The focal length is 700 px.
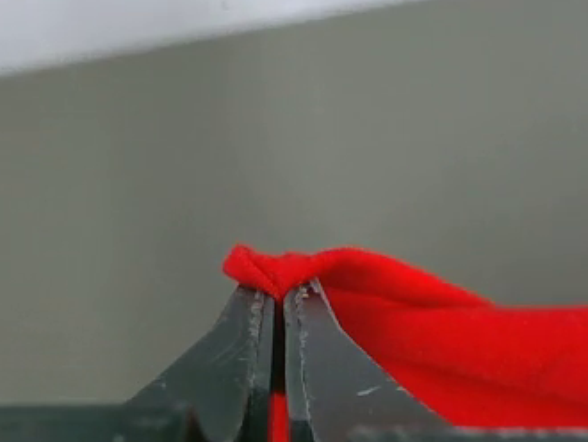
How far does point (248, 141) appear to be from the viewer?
1.951 feet

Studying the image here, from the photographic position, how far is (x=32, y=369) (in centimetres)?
51.9

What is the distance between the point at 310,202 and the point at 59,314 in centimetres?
21.7

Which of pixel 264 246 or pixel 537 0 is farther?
pixel 537 0

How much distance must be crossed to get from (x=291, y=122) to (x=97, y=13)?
203 mm

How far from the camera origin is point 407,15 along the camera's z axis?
0.646 m

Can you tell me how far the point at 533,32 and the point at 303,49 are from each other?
21.2cm

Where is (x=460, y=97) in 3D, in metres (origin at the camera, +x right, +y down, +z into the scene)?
(0.146, -0.109, 0.611)

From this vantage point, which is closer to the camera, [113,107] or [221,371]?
[221,371]

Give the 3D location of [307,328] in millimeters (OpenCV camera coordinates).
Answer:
(2, 17, 109)

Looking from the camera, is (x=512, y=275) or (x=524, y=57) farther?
(x=524, y=57)

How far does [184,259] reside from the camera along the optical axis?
55.3 cm

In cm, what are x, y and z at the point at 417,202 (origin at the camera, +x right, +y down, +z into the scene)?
(10.1, -1.6, 57.2)

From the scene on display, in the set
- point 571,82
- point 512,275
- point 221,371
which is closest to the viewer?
point 221,371

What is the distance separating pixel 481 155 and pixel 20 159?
0.393 meters

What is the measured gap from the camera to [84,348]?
52.6cm

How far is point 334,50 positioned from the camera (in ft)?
2.069

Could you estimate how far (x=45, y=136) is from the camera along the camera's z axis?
598 mm

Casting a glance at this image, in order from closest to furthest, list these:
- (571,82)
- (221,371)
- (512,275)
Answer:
1. (221,371)
2. (512,275)
3. (571,82)

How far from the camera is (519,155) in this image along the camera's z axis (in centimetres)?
58.8

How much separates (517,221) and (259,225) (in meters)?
0.208

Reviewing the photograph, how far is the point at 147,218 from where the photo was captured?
567 millimetres

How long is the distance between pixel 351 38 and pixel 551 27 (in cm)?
18.5
